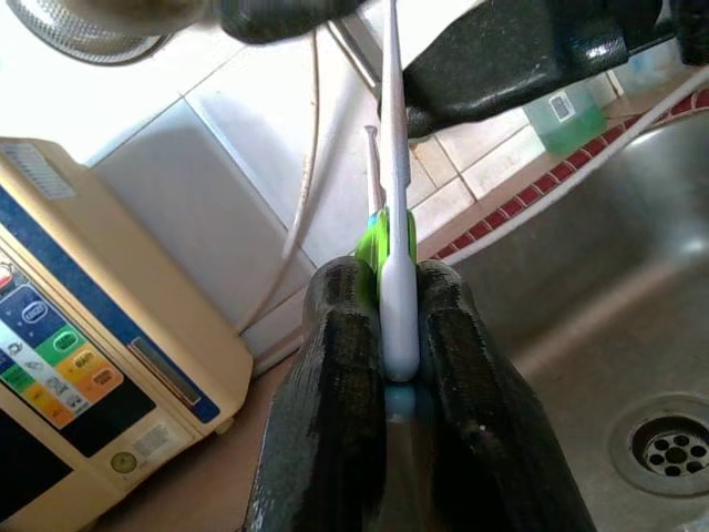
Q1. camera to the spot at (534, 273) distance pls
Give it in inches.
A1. ~17.3 in

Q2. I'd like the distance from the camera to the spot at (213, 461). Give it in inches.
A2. ~14.5 in

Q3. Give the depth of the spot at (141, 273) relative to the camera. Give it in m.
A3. ~0.374 m

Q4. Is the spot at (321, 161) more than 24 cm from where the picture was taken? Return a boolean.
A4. True

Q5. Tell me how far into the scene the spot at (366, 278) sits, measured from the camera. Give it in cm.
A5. ~8.6 cm

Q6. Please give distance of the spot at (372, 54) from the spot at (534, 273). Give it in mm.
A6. ~276 mm

